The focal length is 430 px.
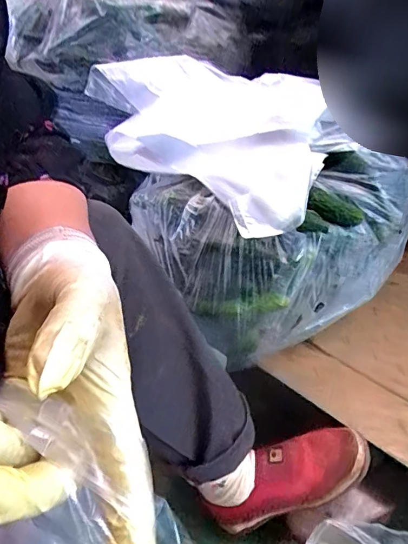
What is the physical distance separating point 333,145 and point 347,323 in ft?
0.904

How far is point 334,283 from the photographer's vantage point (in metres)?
0.570

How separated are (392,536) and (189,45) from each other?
71.3 cm

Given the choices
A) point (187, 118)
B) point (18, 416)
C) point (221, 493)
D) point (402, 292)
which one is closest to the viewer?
point (18, 416)

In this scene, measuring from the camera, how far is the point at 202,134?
649 mm

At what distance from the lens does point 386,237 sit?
0.601m

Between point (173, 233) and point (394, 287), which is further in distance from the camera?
point (394, 287)

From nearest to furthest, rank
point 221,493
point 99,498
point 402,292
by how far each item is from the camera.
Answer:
point 99,498 < point 221,493 < point 402,292

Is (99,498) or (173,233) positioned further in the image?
(173,233)

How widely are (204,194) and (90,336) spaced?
37.0 cm

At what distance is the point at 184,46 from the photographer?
682 mm

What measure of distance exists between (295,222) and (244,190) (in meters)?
0.075

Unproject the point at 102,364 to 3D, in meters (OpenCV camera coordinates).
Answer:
(-0.049, 0.045, 0.208)

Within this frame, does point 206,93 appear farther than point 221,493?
Yes

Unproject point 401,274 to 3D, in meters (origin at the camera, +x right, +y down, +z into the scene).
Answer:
(0.354, 0.004, 0.773)

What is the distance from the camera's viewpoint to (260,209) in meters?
0.494

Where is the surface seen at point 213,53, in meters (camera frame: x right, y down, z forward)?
(0.016, -0.371, 0.730)

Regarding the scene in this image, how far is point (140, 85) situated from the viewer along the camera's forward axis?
1.968ft

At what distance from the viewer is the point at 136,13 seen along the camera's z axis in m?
0.651

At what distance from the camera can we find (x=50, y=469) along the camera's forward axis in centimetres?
19.1

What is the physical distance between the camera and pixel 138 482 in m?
0.190

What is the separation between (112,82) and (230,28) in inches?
12.92

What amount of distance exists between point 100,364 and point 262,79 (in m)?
0.520
